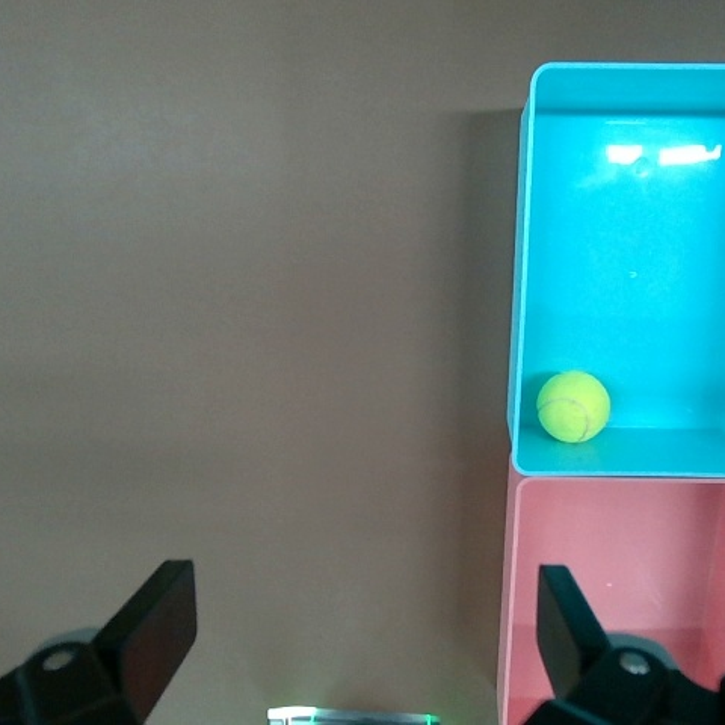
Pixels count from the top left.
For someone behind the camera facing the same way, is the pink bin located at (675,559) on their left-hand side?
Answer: no
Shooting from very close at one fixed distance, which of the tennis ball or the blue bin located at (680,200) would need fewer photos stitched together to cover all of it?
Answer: the tennis ball
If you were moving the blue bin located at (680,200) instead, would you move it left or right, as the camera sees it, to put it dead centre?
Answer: left
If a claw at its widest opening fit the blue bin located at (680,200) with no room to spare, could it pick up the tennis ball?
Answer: yes
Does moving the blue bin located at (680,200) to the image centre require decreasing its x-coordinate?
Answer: yes
